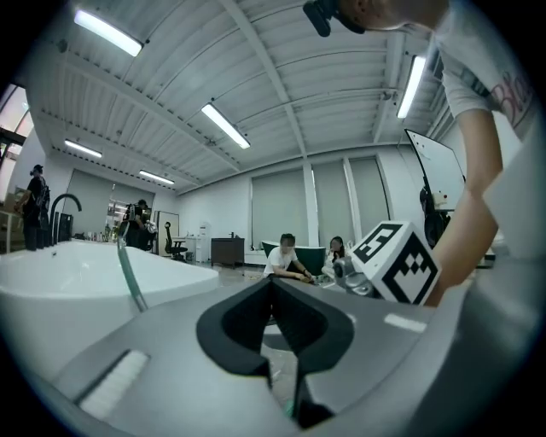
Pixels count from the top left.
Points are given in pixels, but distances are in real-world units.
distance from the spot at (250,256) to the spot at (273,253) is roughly 62.5 inches
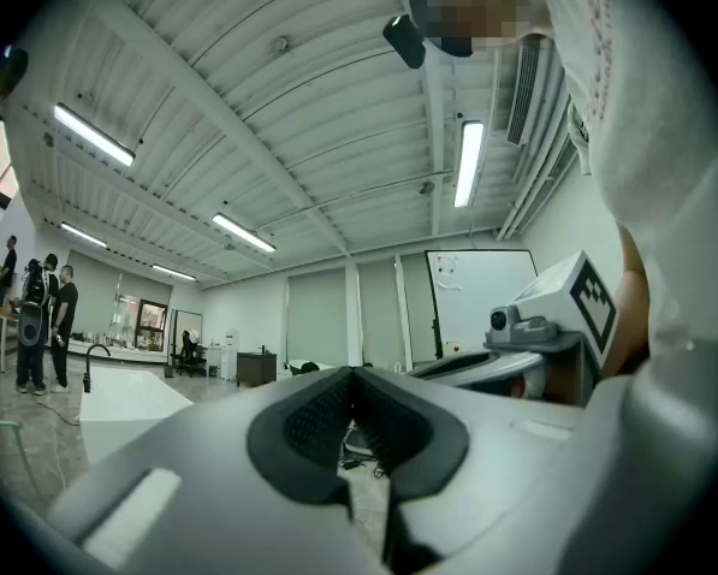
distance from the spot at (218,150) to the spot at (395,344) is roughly 144.2 inches
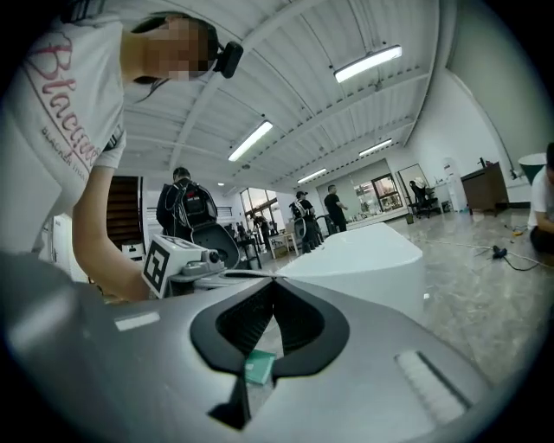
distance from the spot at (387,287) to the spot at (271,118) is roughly 110.1 inches
